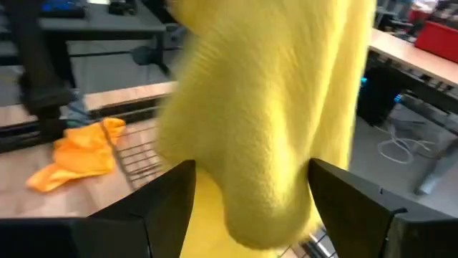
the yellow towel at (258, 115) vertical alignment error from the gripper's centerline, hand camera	up 0.029 m
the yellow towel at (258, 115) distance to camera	0.093 m
